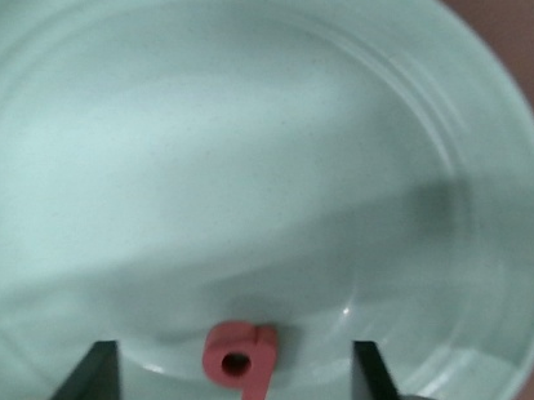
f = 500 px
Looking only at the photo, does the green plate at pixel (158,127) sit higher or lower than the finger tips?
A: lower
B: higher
B
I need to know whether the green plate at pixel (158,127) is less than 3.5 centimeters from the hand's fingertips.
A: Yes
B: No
B
